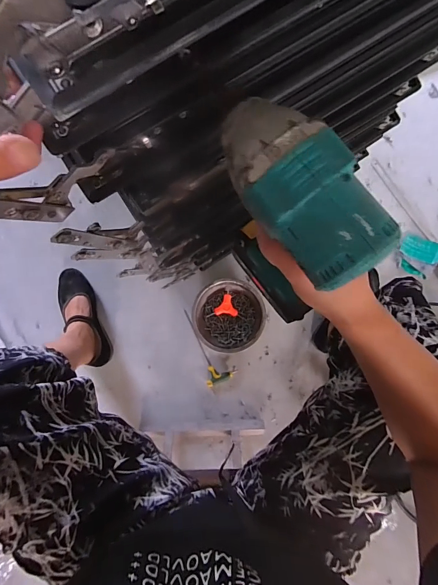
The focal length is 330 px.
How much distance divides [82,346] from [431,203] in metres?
0.994

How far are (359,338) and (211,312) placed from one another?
2.030 feet

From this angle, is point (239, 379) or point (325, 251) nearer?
point (325, 251)

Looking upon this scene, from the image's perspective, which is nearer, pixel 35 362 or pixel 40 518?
pixel 40 518

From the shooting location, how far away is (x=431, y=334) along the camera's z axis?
40.3 centimetres

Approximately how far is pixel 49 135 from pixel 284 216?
16.8 cm

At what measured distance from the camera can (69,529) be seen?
15.72 inches

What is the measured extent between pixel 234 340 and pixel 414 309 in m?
0.468

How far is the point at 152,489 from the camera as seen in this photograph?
489mm

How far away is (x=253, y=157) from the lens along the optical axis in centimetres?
18.5

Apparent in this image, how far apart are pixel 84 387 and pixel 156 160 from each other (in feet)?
1.202

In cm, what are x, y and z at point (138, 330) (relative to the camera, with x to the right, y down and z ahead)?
(-21.2, 10.1, 87.2)

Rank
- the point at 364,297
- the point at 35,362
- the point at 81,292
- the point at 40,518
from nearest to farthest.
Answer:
1. the point at 364,297
2. the point at 40,518
3. the point at 35,362
4. the point at 81,292

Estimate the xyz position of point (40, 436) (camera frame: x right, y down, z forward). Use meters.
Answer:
(-0.210, 0.169, 0.390)

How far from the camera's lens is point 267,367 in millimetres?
880

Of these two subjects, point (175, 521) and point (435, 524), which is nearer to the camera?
point (435, 524)

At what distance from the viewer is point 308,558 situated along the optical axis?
429 millimetres

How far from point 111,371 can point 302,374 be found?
505 millimetres

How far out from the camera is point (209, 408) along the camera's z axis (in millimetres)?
867

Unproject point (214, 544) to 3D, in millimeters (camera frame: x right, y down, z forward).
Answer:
(-7, 364, 477)

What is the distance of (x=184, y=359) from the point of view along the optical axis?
87.9 cm

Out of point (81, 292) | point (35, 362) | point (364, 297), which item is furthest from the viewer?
point (81, 292)

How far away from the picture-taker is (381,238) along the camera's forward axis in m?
0.172
